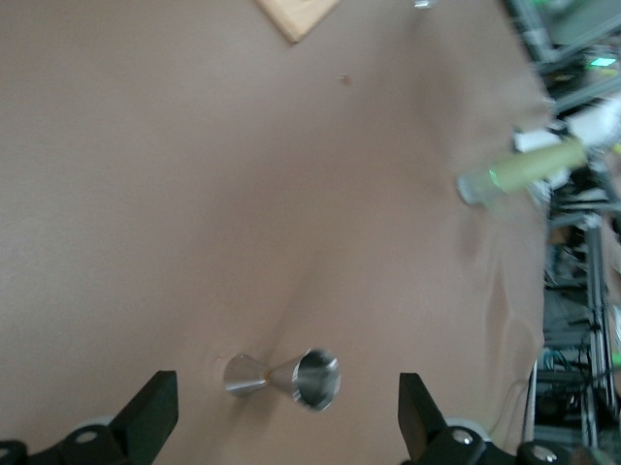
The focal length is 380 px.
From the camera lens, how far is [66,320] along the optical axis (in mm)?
289

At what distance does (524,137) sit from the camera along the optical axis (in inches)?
45.82

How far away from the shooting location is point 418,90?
2.675ft

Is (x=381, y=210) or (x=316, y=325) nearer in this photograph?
(x=316, y=325)

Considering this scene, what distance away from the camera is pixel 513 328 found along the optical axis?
2.736ft

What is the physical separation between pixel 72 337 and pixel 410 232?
0.517 meters

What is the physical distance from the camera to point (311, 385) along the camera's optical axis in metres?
0.325

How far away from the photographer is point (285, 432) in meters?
0.392

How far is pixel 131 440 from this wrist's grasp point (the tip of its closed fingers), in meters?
0.068

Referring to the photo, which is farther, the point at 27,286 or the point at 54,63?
the point at 54,63

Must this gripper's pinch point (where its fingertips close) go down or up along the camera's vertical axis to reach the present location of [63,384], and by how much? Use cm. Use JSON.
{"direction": "down", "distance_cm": 4.8}

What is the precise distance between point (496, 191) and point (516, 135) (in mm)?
535

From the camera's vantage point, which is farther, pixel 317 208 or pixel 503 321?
pixel 503 321

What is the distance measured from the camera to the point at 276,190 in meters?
0.468

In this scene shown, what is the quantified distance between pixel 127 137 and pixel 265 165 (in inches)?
6.35

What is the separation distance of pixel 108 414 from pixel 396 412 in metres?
0.367

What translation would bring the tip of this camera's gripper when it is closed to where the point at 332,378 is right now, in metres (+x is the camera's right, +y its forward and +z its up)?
(0.026, 0.154, -0.058)

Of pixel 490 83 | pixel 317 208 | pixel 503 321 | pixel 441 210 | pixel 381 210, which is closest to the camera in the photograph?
pixel 317 208

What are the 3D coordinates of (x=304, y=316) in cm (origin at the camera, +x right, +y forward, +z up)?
(-1.1, 44.8, -9.5)

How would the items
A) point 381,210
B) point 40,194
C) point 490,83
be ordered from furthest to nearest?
point 490,83 > point 381,210 > point 40,194

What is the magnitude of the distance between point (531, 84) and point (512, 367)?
1307mm

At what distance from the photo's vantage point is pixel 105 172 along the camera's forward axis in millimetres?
336

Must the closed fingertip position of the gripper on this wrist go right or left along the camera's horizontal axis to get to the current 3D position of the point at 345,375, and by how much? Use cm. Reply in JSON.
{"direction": "right", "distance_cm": 5.1}

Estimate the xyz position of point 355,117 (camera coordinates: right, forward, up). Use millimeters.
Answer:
(70, 626, 199)

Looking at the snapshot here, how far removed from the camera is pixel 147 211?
0.353 meters

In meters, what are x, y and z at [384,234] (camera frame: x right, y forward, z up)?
(0.113, 0.597, 0.003)

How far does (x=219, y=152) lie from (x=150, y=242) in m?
0.135
